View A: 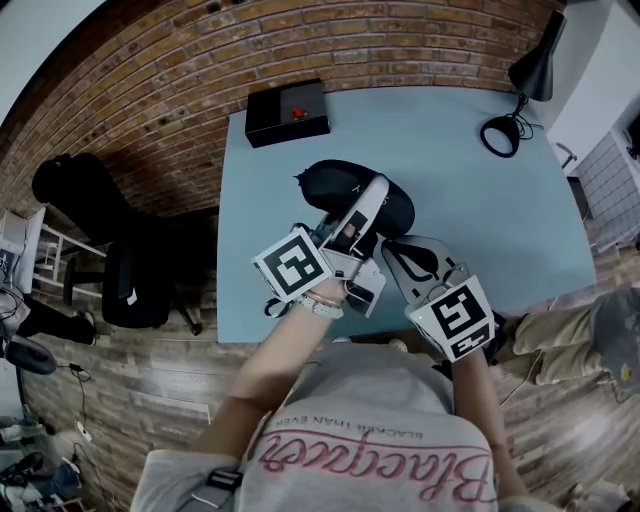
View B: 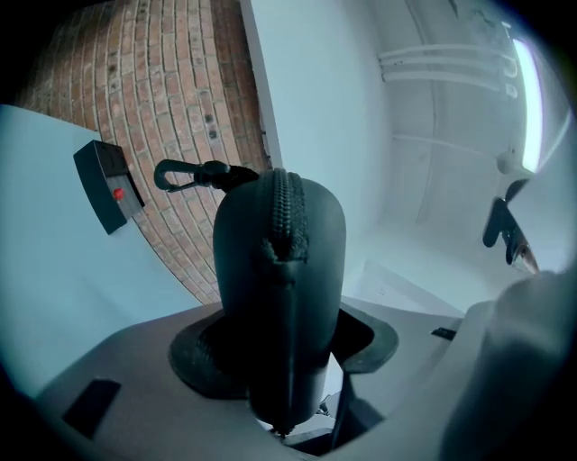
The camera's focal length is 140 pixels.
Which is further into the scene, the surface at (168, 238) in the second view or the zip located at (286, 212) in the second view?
The surface at (168, 238) in the second view
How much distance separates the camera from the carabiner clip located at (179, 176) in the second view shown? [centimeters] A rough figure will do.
45 cm
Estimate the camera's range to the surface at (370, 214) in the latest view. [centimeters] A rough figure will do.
140 cm
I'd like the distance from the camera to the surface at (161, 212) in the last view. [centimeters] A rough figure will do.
45 cm
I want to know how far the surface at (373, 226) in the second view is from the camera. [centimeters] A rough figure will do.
158 cm
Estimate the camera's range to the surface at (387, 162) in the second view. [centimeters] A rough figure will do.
127 cm
